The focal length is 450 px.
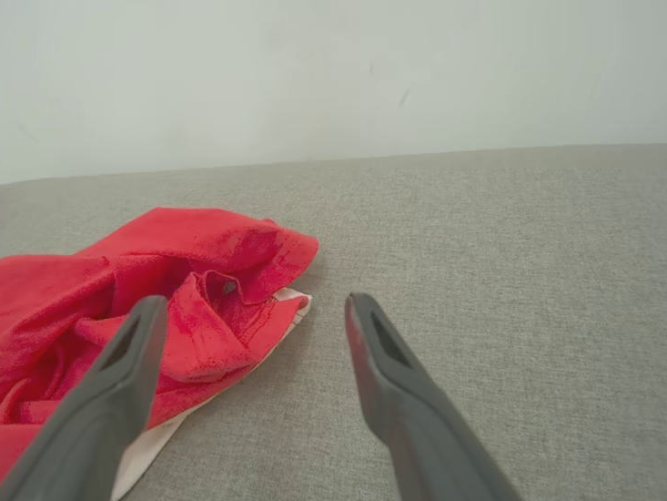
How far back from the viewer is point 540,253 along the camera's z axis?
0.253 metres

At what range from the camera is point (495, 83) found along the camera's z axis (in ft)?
1.642

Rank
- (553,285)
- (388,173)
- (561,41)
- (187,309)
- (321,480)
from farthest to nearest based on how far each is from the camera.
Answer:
1. (561,41)
2. (388,173)
3. (553,285)
4. (187,309)
5. (321,480)

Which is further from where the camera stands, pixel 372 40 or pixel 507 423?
pixel 372 40

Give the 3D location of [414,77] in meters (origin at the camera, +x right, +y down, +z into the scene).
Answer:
(0.085, -0.184, 0.513)

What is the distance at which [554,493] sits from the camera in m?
0.154

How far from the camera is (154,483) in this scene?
0.171m

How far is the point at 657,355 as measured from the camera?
0.631 feet

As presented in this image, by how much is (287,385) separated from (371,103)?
41.3 centimetres

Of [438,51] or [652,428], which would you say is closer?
[652,428]

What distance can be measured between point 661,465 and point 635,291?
3.50 inches

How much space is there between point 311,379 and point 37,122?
683mm

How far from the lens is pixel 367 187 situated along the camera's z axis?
35.0 centimetres

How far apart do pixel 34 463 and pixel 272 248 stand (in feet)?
0.582

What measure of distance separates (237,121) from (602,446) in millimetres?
530

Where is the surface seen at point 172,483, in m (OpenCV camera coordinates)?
(-0.067, 0.097, 0.170)

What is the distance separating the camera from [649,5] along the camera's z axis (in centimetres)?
44.0

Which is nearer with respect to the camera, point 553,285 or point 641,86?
point 553,285

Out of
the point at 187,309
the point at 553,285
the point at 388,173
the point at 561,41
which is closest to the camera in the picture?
the point at 187,309

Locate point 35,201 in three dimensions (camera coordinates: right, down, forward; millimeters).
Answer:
(-315, -54, 437)

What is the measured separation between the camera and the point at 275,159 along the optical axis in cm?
60.0

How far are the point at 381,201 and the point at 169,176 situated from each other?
230 mm

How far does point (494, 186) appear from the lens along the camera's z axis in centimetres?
32.3
